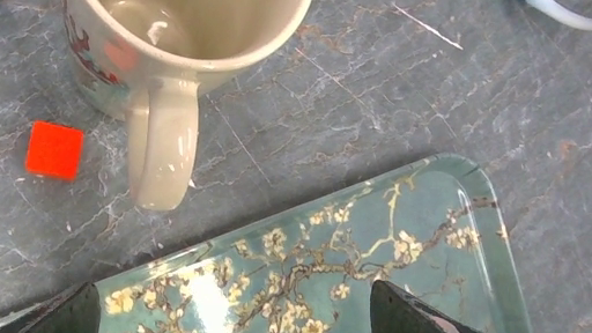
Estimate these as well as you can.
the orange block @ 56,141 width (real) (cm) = 2.5
